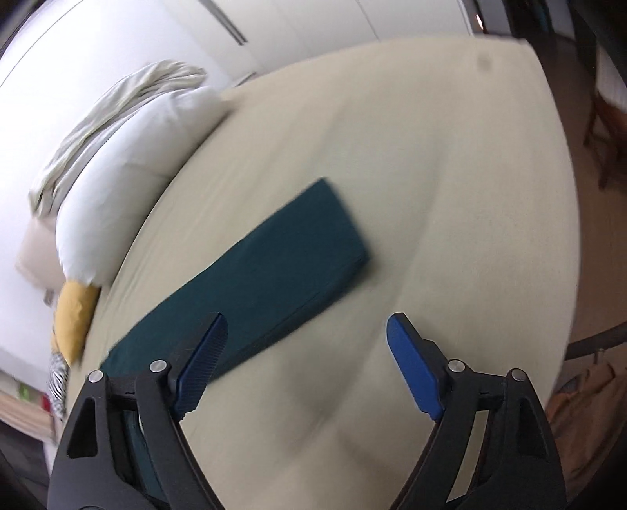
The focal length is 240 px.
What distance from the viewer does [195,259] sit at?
252 millimetres

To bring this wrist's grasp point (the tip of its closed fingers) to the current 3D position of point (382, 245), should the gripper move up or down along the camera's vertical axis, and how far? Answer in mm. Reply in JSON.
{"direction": "up", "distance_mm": 43}

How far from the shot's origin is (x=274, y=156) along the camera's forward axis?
0.275 metres

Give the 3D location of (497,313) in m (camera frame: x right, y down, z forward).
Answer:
(0.099, 0.031, 0.097)

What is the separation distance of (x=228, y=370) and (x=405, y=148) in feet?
0.763

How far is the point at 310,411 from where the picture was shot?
0.120 metres

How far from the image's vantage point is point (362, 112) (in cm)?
24.4

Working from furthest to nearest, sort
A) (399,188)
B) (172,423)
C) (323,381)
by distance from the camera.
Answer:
(399,188) → (323,381) → (172,423)

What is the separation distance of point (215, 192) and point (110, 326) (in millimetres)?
339

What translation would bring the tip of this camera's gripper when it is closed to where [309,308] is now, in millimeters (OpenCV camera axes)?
(-1, -2, 24)

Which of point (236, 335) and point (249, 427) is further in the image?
point (236, 335)

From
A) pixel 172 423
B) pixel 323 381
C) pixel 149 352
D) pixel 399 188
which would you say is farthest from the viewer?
pixel 149 352

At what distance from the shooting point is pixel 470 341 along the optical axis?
0.324 feet

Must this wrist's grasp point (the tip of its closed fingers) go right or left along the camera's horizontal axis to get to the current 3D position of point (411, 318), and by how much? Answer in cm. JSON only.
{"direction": "right", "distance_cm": 5.5}

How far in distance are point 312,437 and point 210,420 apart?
89mm

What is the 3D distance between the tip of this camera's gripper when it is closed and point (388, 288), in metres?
0.050

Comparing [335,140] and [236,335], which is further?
[335,140]

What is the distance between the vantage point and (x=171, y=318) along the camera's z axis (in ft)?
0.740

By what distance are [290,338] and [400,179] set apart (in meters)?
0.142

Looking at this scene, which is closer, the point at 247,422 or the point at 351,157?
the point at 247,422

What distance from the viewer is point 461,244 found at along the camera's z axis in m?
0.126

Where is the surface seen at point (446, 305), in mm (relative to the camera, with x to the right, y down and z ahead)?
(75, 27, 115)

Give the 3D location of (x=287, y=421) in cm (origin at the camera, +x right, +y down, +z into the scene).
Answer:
(-1.3, 10.1, 12.3)

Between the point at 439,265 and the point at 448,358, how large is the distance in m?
0.054

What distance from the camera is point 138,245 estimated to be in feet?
1.326

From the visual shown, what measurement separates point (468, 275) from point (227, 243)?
209 millimetres

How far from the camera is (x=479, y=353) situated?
93 mm
